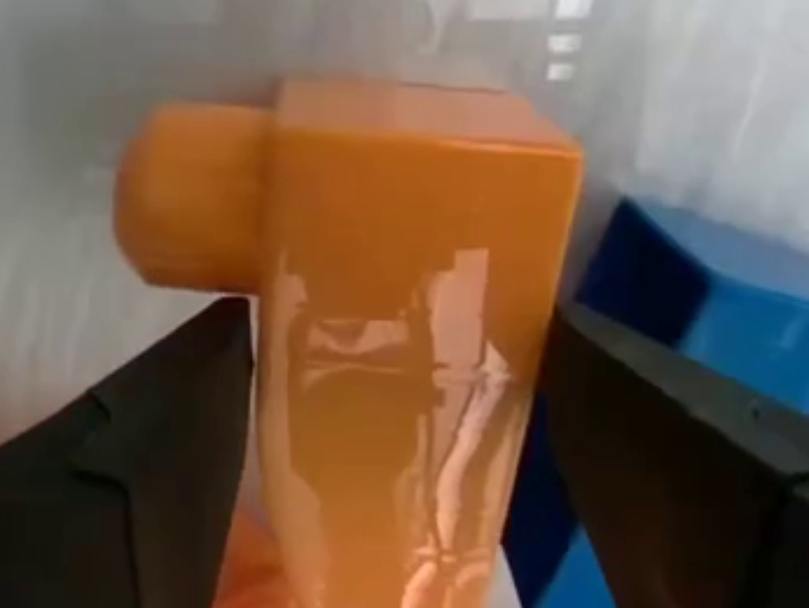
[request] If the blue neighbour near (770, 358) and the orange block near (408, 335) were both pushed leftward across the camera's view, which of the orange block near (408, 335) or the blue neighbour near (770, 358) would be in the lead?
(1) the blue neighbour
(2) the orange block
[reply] (2) the orange block
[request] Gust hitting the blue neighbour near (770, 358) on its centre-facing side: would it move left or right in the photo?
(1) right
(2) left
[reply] (1) right
